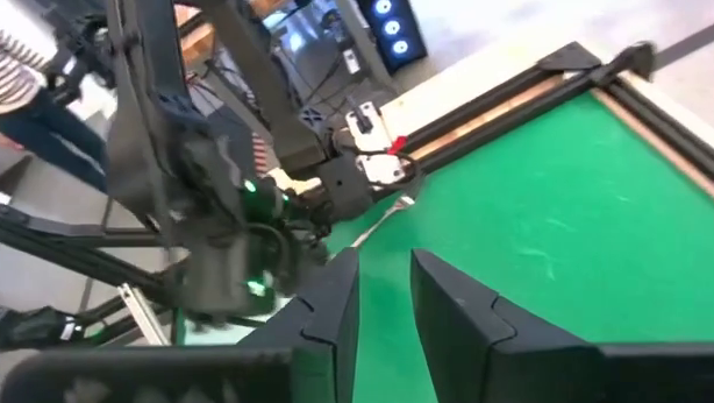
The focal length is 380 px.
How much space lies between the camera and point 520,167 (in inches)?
18.96

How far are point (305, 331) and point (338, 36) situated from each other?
2156mm

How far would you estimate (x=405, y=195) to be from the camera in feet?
1.766

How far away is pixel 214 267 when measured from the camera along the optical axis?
10.63 inches

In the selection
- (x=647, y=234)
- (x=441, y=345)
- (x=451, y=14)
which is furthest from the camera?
(x=451, y=14)

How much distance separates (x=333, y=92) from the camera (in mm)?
2033

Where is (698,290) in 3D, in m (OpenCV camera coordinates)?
(0.309, 0.080, 0.339)

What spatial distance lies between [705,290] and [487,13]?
199.8 cm

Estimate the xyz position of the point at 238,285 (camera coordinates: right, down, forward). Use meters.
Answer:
(-0.085, 0.061, 0.273)

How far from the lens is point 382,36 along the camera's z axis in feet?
6.242

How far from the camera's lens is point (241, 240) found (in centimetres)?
28.1

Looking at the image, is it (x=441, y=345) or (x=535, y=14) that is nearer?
(x=441, y=345)

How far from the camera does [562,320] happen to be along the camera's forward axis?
375 mm

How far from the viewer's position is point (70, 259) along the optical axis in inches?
19.83

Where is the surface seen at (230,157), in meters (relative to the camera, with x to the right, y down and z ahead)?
(-0.097, -0.033, 0.290)

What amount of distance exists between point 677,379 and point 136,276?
65.9cm

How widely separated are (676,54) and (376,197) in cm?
152.3

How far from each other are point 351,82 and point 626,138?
1721 millimetres

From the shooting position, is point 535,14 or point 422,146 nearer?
point 422,146

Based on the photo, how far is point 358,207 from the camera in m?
0.399

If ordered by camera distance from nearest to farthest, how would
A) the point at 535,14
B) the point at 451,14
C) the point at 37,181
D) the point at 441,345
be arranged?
the point at 441,345, the point at 535,14, the point at 451,14, the point at 37,181

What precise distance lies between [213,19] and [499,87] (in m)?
0.387

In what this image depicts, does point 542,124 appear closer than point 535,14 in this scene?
Yes
